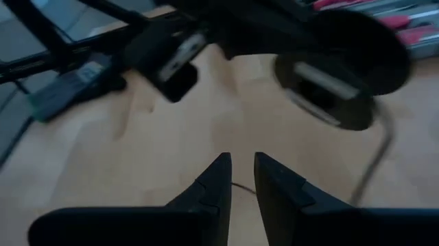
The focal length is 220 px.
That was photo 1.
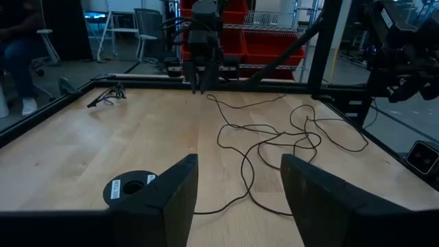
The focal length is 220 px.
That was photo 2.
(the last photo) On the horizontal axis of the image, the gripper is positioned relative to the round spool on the right.
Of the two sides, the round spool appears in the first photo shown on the right.
